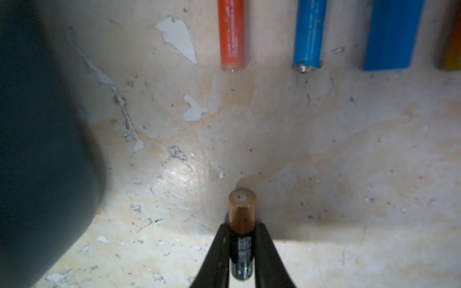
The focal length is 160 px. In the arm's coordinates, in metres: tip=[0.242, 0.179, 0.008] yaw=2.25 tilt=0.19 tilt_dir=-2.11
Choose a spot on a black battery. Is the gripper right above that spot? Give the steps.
Black battery: at (242, 217)
Where the gripper would land: (235, 233)
Error right in the picture ≈ 0.003 m
Error up in the picture ≈ 0.022 m
Picture right, in the arm's axes = (cos(yaw), sin(yaw)) = (cos(2.25), sin(2.25)) = (-0.628, 0.778)
Picture up, in the arm's axes = (-sin(yaw), cos(yaw)) = (-0.778, -0.628)
Move = error right × picture right + error up × picture up = 0.003 × (-0.628, 0.778) + 0.022 × (-0.778, -0.628) = (-0.019, -0.011) m
New position = tip + move = (0.242, 0.179) + (-0.019, -0.011) = (0.223, 0.168) m
Length of the move = √((-0.019)² + (-0.011)²) = 0.022 m
Lined up (within 0.02 m)? 0.022 ≥ 0.02, so no
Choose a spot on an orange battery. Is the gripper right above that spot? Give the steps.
Orange battery: at (232, 37)
Where the gripper would land: (235, 233)
Error right in the picture ≈ -0.002 m
Error up in the picture ≈ 0.093 m
Picture right, in the arm's axes = (cos(yaw), sin(yaw)) = (cos(2.25), sin(2.25)) = (-0.628, 0.778)
Picture up, in the arm's axes = (-sin(yaw), cos(yaw)) = (-0.778, -0.628)
Move = error right × picture right + error up × picture up = -0.002 × (-0.628, 0.778) + 0.093 × (-0.778, -0.628) = (-0.071, -0.060) m
New position = tip + move = (0.242, 0.179) + (-0.071, -0.060) = (0.171, 0.119) m
Length of the move = √((-0.071)² + (-0.060)²) = 0.093 m
Lined up (within 0.02 m)? 0.093 ≥ 0.02, so no
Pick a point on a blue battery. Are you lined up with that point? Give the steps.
Blue battery: at (308, 35)
Where the gripper would land: (235, 233)
Error right in the picture ≈ 0.026 m
Error up in the picture ≈ 0.094 m
Picture right, in the arm's axes = (cos(yaw), sin(yaw)) = (cos(2.25), sin(2.25)) = (-0.628, 0.778)
Picture up, in the arm's axes = (-sin(yaw), cos(yaw)) = (-0.778, -0.628)
Move = error right × picture right + error up × picture up = 0.026 × (-0.628, 0.778) + 0.094 × (-0.778, -0.628) = (-0.089, -0.039) m
New position = tip + move = (0.242, 0.179) + (-0.089, -0.039) = (0.153, 0.140) m
Length of the move = √((-0.089)² + (-0.039)²) = 0.097 m
Lined up (within 0.02 m)? 0.097 ≥ 0.02, so no
